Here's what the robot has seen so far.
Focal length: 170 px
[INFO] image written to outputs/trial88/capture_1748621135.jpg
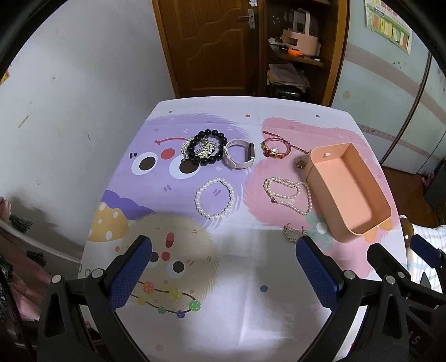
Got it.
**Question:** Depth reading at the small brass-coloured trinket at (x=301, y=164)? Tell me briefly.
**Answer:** Close to 319 millimetres.

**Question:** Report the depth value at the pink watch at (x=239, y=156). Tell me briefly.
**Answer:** The camera is 344 millimetres from the pink watch at (x=239, y=156).

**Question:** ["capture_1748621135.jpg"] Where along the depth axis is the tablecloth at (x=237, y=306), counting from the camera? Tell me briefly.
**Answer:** Estimated at 198 millimetres.

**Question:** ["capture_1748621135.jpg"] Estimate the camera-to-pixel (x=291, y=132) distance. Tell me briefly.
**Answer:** Roughly 377 millimetres.

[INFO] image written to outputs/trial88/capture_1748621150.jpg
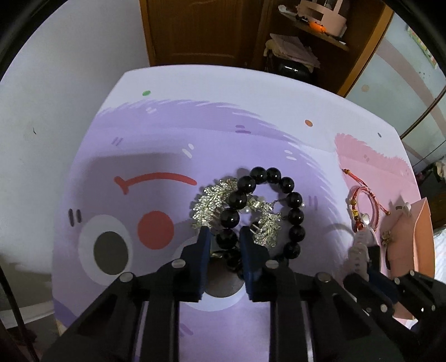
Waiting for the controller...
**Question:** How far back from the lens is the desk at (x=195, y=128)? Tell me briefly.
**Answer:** Estimated at 181 millimetres.

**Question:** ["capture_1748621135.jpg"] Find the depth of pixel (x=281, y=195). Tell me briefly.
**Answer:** Looks like 285 millimetres.

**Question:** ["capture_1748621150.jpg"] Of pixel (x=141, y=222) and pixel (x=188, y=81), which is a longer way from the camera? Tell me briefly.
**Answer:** pixel (x=188, y=81)

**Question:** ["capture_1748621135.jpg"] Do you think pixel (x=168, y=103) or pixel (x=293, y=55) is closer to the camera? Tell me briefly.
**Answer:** Pretty sure it's pixel (x=168, y=103).

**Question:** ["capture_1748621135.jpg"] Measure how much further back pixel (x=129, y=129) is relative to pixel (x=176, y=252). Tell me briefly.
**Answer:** My estimate is 771 millimetres.

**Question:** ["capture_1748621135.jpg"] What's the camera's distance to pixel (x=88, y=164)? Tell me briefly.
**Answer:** Its depth is about 705 millimetres.

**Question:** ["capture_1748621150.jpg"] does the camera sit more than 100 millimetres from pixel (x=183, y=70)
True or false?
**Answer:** true

